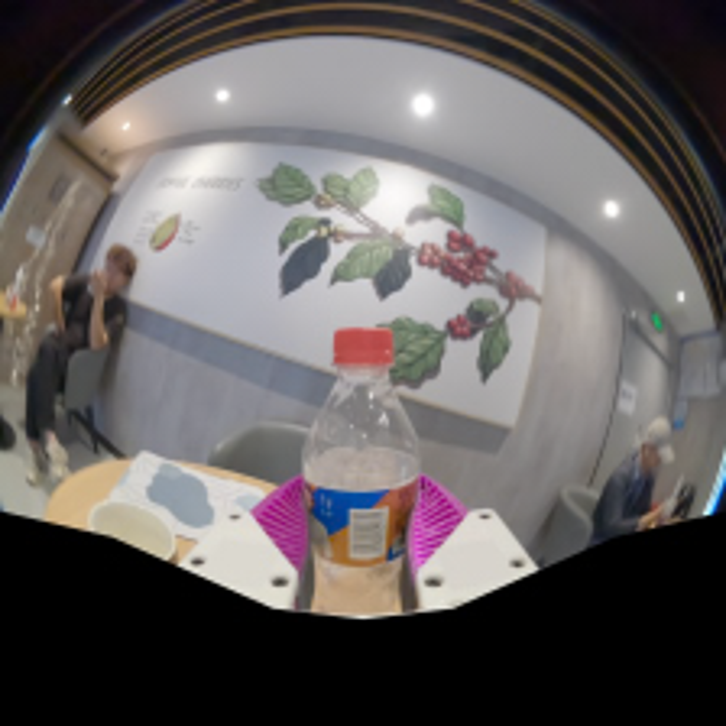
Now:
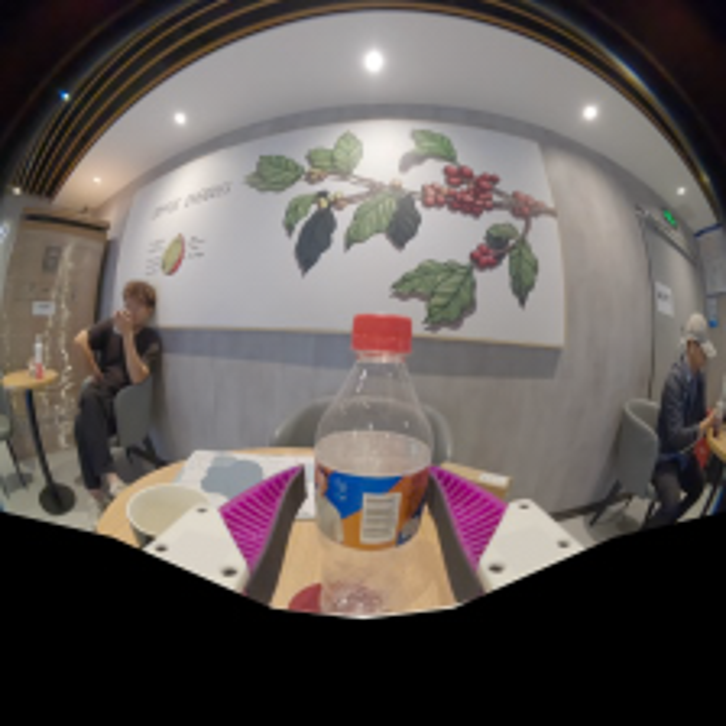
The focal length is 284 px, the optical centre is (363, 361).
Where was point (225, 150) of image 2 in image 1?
[248, 145]
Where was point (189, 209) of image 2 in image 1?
[195, 191]
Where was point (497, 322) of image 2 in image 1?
[455, 391]
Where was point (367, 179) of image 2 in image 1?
[373, 221]
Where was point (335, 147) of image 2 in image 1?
[353, 179]
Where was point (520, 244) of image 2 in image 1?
[498, 323]
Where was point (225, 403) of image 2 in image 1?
[171, 398]
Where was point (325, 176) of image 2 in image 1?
[333, 205]
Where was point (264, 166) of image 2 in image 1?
[279, 175]
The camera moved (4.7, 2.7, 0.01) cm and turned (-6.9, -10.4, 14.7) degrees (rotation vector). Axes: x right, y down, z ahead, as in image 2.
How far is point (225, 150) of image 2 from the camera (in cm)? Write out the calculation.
In image 1: (248, 145)
Lens distortion: too large to triangulate
Estimated depth ~ 126.2 cm
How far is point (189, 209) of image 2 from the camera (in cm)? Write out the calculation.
In image 1: (195, 191)
Lens distortion: too large to triangulate
Estimated depth ~ 133.0 cm
